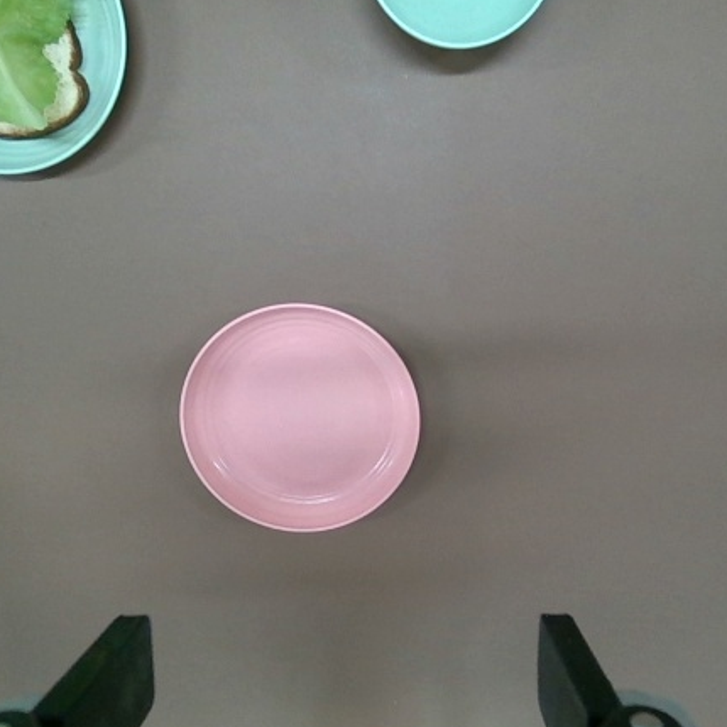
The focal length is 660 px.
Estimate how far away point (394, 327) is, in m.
0.544
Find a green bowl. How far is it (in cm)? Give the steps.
Position in the image: (453, 9)
Edges: (384, 8), (536, 8)
Size in pixels = 536 − 384 = 152 px
Actual size ≈ 10.4 cm
Depth = focal length × actual size / size in pixels = 660 × 10.4 / 152 = 45.2 cm
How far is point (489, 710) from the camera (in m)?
0.639
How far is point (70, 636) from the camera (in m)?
0.611
